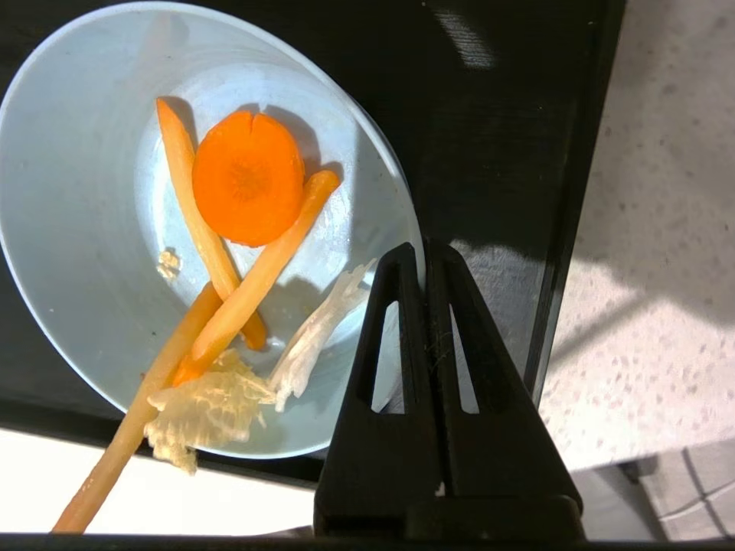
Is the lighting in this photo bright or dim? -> Bright, with strong shadows
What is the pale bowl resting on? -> The pale bowl is resting on a black tray.
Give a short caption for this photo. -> Robot gripper at a bowl of food scraps
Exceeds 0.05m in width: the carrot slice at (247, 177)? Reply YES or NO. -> NO
